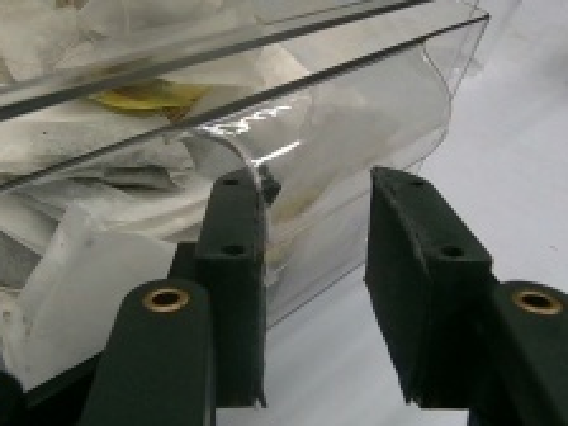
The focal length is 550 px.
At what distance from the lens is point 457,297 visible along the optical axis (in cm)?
7.6

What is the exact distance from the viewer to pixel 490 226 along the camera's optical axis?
25.6 centimetres

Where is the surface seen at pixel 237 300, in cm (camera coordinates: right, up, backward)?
(-0.6, -1.2, -7.5)

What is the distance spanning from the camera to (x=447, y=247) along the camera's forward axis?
3.04 inches

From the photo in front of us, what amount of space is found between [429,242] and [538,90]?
33.8 cm

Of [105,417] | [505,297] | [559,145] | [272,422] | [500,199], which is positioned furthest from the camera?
[559,145]

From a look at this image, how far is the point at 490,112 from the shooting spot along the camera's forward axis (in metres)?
0.334

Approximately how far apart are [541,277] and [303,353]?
0.375 ft

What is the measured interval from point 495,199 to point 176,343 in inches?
9.46

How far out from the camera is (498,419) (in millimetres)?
70

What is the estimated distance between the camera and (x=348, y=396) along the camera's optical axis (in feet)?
0.588

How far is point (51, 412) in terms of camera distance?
0.063 meters

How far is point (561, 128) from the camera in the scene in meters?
0.336

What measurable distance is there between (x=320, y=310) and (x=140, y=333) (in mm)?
143

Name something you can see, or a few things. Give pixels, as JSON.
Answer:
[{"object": "sachets", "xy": [107, 138]}]

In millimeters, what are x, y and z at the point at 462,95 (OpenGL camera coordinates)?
(111, 74, -344)

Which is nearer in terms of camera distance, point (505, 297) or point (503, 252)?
point (505, 297)

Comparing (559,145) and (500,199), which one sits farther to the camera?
(559,145)
